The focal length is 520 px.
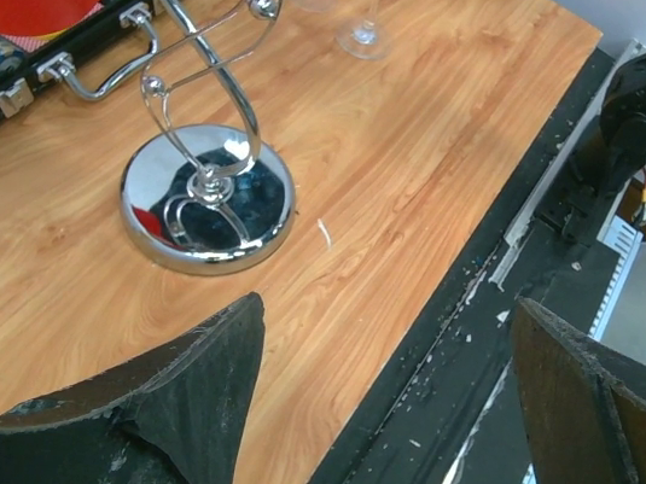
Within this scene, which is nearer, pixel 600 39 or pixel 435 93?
pixel 435 93

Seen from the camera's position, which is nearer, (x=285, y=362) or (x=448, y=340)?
(x=285, y=362)

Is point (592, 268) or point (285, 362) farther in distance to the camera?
point (592, 268)

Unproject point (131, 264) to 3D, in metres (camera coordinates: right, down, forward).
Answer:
(-0.151, 0.018, 0.438)

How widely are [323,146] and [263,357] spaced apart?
0.221 metres

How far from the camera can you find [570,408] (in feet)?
0.316

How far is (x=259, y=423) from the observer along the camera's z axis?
39.3cm

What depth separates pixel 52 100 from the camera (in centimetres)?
50.1

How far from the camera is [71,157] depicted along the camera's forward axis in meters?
0.477

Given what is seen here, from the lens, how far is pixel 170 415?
0.090m

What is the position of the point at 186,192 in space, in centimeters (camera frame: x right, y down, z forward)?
(-11.2, -4.1, 45.5)

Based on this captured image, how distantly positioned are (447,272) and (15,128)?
15.68 inches

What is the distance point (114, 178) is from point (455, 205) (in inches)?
12.46

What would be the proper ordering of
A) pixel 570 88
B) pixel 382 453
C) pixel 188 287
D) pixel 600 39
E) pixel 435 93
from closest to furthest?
1. pixel 382 453
2. pixel 188 287
3. pixel 435 93
4. pixel 570 88
5. pixel 600 39

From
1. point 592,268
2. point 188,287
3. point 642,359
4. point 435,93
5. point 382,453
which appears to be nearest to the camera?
point 382,453

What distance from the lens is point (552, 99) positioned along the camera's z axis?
2.049 ft

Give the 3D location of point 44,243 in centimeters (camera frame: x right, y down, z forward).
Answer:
(-21.5, 0.1, 43.6)

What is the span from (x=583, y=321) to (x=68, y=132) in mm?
502

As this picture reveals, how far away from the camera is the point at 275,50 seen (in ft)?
1.910

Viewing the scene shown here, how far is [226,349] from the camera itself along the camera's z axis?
0.387ft

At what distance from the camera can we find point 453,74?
0.615 metres

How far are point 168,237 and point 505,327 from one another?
30.1cm
